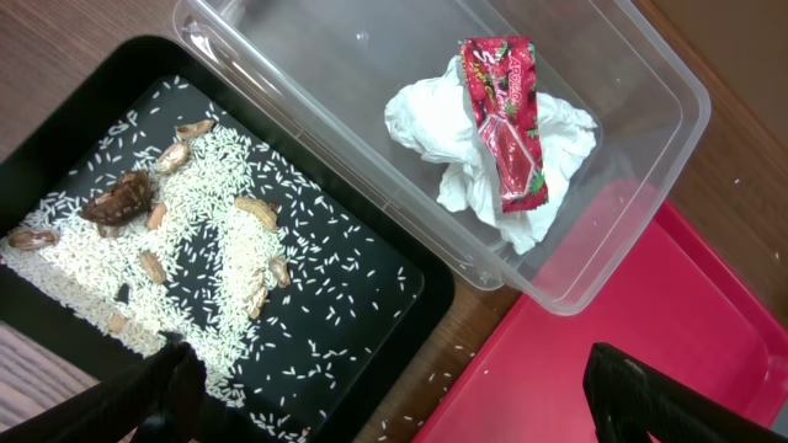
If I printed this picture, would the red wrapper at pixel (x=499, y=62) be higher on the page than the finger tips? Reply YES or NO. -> YES
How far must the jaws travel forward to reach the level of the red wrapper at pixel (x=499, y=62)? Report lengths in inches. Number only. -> 9.7
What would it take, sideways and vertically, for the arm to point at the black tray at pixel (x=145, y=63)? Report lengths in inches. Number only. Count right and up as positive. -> -6.5, 2.0
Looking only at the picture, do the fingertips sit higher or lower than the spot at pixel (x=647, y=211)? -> lower
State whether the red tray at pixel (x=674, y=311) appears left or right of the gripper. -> right
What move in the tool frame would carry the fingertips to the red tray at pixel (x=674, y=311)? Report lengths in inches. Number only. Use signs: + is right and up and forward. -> 10.6, -6.8, 9.3
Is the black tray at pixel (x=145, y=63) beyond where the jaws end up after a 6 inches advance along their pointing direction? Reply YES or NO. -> YES
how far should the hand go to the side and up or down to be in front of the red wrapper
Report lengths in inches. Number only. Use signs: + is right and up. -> 3.0, 1.9
